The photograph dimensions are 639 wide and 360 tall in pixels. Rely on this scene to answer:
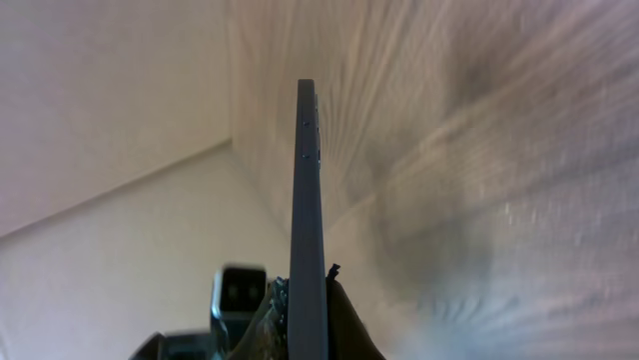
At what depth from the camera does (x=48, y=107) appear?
19.79 inches

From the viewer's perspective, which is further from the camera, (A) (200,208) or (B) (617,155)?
(A) (200,208)

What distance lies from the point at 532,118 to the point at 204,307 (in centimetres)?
83.3

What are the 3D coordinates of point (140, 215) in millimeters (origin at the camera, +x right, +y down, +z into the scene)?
(-479, 100, 876)

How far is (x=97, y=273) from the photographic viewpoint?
80.4cm

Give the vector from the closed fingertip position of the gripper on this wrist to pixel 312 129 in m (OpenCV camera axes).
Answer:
(-0.002, -0.053, 0.026)

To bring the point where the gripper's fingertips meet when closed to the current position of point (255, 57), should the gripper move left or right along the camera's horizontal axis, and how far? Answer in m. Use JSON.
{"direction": "left", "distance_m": 0.100}

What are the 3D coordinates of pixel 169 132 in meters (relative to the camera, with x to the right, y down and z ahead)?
(-0.339, -0.106, 0.741)

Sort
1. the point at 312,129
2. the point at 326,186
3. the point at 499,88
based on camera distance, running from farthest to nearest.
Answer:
the point at 326,186, the point at 499,88, the point at 312,129

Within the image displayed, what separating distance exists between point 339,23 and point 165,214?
0.763 meters

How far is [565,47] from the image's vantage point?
17.6 cm

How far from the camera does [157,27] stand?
0.487 m

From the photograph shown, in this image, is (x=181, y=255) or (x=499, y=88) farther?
(x=181, y=255)

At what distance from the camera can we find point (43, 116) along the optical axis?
51.0 centimetres

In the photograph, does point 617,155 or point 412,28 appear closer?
point 617,155

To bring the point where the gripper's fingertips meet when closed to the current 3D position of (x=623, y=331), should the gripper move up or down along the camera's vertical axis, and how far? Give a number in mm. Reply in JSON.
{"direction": "down", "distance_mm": 72}

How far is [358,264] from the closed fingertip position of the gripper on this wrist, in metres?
0.499

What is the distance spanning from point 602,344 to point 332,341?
297 millimetres

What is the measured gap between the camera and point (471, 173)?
0.886ft

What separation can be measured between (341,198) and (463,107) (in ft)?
0.926

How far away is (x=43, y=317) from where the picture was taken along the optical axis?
0.751 m

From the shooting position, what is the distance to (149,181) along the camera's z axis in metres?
0.913

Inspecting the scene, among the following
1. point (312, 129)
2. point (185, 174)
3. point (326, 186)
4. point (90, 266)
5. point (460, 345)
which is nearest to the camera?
point (312, 129)

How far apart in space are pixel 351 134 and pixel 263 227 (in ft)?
1.978

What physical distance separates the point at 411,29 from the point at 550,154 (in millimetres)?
135

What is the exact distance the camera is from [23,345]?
0.726 m

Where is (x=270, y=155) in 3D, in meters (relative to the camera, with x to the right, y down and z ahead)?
(-0.102, -0.050, 0.708)
